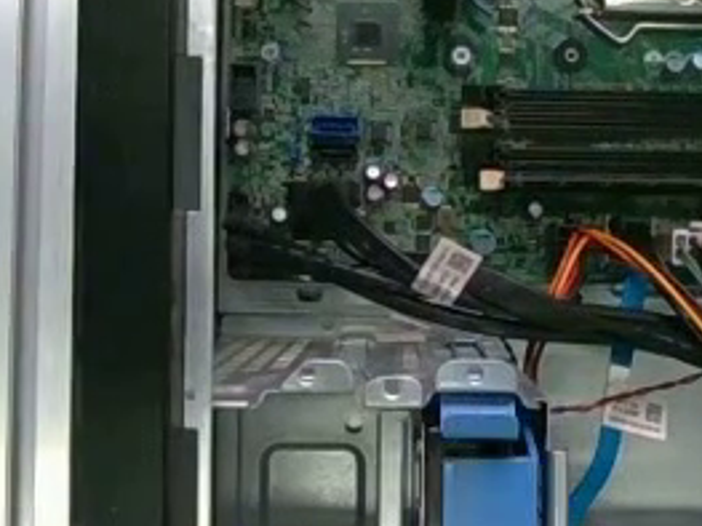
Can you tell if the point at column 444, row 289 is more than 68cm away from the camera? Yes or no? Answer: No.
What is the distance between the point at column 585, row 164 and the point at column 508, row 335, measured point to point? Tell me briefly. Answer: 8.0cm
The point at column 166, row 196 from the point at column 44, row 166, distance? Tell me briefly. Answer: About 19.6cm.
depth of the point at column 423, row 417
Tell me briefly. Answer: 23.6cm, roughly.
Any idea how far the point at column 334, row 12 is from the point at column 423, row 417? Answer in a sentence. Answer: It comes to 18.1cm.
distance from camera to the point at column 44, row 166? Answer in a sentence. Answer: That's 39.5cm.
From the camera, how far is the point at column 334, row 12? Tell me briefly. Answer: Depth: 36.8cm.
